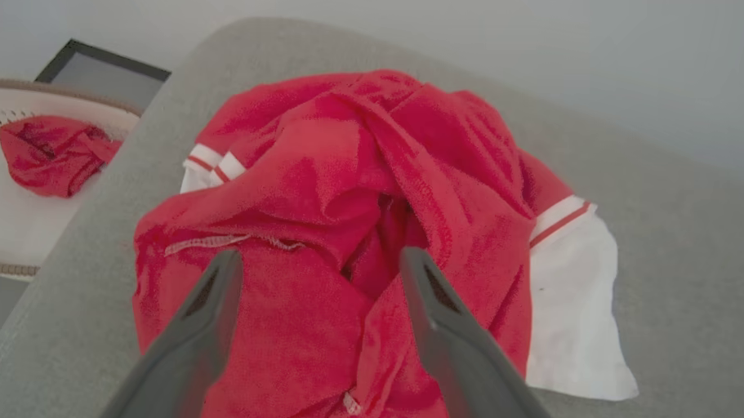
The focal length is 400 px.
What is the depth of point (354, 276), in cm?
19.9
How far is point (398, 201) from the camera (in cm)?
20.4
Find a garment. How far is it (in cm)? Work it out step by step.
Position in the image: (57, 148)
Opposite edges: (55, 195), (61, 116)
Span in pixels = √((61 - 55)² + (195 - 116)²) = 79 px
Actual span ≈ 10.4 cm
Depth = focal length × actual span / span in pixels = 400 × 10.4 / 79 = 52.7 cm
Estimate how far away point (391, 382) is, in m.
0.185
